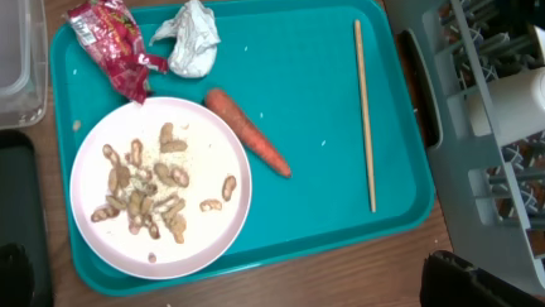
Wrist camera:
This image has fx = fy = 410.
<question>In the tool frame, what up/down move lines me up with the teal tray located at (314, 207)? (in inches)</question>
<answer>8.8 in down</answer>
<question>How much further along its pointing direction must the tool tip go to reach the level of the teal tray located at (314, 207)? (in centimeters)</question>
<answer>30.7 cm</answer>
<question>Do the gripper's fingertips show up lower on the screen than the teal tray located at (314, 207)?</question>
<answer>yes</answer>
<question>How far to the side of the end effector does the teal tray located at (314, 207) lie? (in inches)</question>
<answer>3.9 in to the right</answer>
